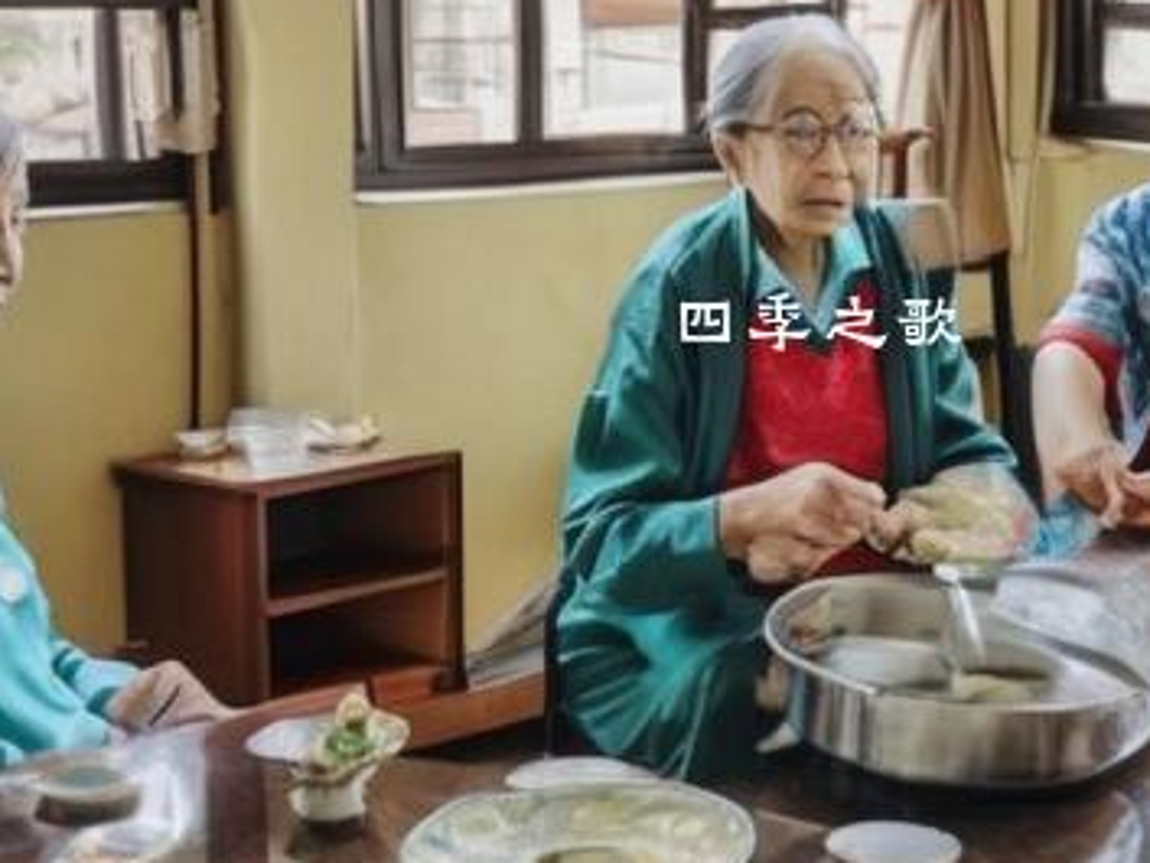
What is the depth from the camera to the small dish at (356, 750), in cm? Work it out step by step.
Opposite edges: (369, 696), (298, 819)
Actual span parallel to the image plane ≈ 11.2 cm
Span in pixels = √((369 - 298)² + (819 - 696)²) = 142 px
Focal length ≈ 1980 px
Depth = focal length · actual span / span in pixels = 1980 · 11.2 / 142 = 156.2 cm
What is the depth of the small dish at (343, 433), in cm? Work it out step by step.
Opposite edges: (303, 435), (382, 437)
Actual span parallel to the image plane ≈ 14.6 cm
Span in pixels = √((382 - 303)² + (437 - 435)²) = 79 px
Depth = focal length · actual span / span in pixels = 1980 · 14.6 / 79 = 365.9 cm
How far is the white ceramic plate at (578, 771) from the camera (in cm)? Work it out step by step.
Opposite edges: (503, 782), (648, 771)
Actual span parallel to the image plane ≈ 11.5 cm
Span in pixels = √((648 - 503)² + (782 - 771)²) = 145 px
Depth = focal length · actual span / span in pixels = 1980 · 11.5 / 145 = 157.0 cm
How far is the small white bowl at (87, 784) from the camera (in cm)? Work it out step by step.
Opposite edges: (33, 790), (141, 790)
Actual span parallel to the image plane ≈ 8.7 cm
Span in pixels = 141 - 33 = 108 px
Depth = focal length · actual span / span in pixels = 1980 · 8.7 / 108 = 159.5 cm
